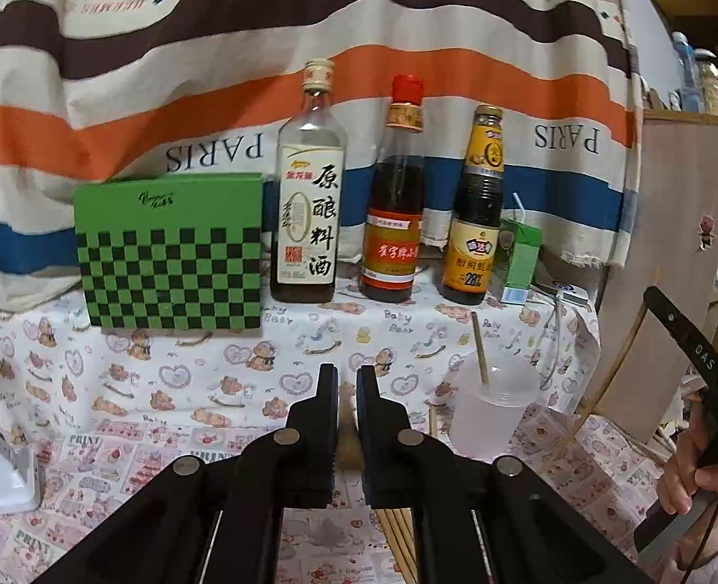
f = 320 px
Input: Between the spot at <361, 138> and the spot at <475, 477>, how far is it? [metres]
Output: 0.331
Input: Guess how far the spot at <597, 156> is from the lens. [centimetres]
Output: 30.5
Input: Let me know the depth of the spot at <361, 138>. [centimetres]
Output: 32.0
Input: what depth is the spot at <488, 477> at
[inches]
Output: 2.7
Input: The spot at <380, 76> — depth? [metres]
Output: 0.297
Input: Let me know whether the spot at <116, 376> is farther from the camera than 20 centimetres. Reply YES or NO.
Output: YES
